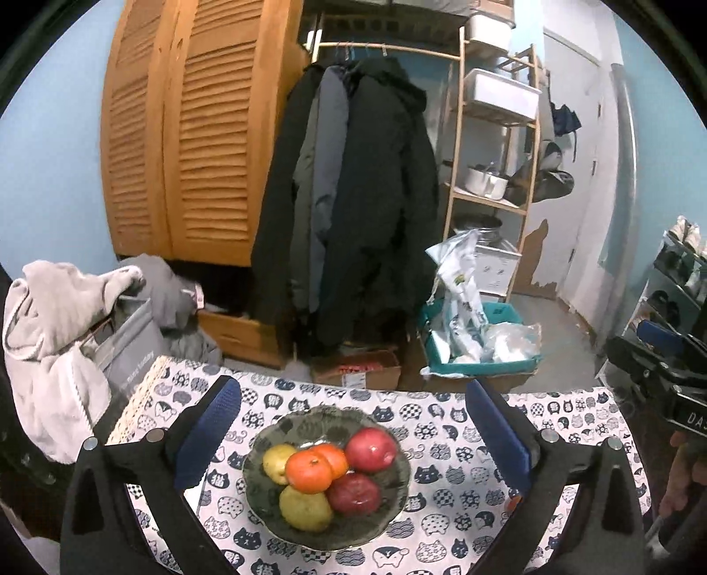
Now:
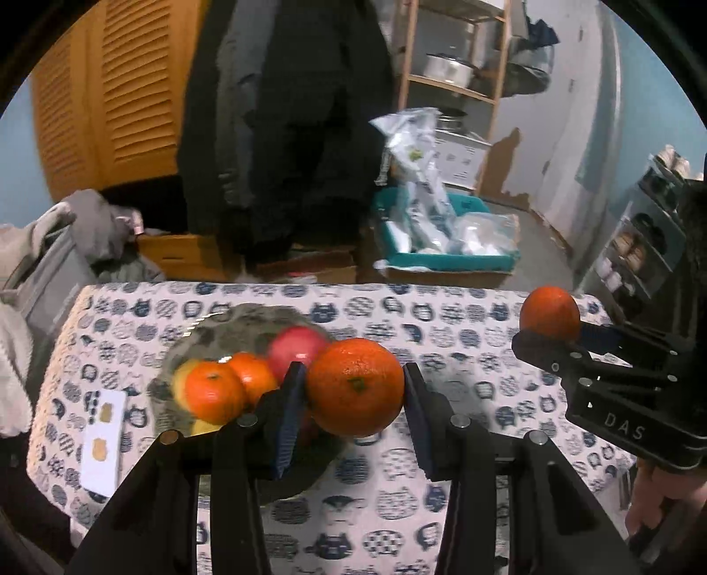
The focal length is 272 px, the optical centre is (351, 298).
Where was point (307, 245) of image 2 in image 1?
[357, 342]
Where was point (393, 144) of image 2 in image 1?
[442, 271]
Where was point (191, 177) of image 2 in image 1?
[265, 277]
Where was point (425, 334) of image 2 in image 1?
[460, 432]
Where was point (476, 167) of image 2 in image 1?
[508, 277]
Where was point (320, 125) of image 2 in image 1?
[383, 250]
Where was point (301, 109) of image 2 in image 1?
[369, 236]
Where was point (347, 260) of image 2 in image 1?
[391, 359]
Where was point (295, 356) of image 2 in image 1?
[370, 449]
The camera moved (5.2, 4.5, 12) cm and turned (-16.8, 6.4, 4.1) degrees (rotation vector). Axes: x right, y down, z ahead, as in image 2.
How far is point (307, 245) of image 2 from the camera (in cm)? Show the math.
Same point in image 1: (357, 342)
Lens distortion: small
Corrected for the turn = (357, 342) rotated by (16.8, -6.4, -4.1) degrees = (327, 262)
Parallax in x = 327 - 307 = 20 px
Pixels from centre = 327 - 351 = -24 px
Depth = (focal length · move right - pixels from centre · move ahead) / parallax = (272 · 5.2 - (-24) · 12) / 20 = (1414.4 - (-288)) / 20 = 1702.4 / 20 = 85.1 cm
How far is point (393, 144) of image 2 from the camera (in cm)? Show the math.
Same point in image 1: (442, 271)
Lens distortion: too large to triangulate
Depth by eye ≈ 45.6 cm
